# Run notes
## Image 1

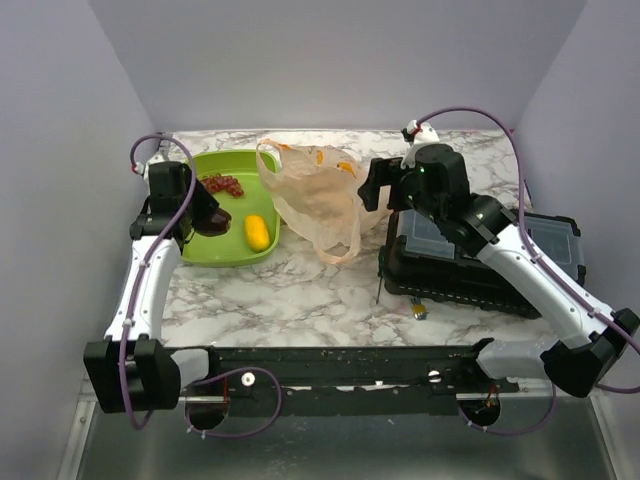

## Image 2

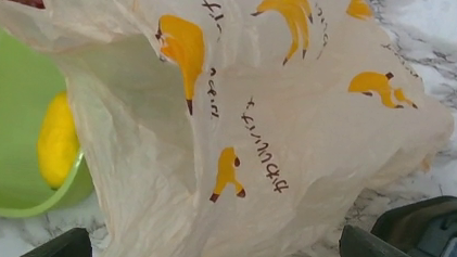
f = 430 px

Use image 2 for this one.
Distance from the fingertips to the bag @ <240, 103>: 0.141 metres.
